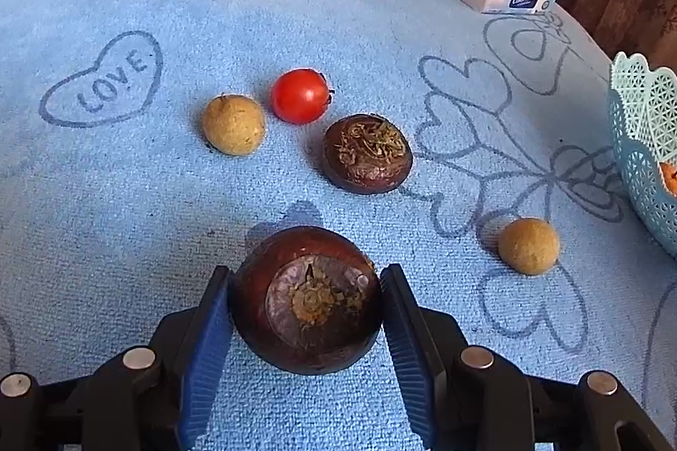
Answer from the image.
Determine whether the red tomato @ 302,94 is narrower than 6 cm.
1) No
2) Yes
2)
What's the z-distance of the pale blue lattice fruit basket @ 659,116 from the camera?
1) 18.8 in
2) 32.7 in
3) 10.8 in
3)
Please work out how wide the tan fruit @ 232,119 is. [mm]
27 mm
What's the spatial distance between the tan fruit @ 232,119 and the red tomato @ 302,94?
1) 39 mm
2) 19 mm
1)
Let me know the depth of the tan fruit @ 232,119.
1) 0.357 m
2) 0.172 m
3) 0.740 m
2)
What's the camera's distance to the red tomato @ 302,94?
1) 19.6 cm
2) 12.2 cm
1)
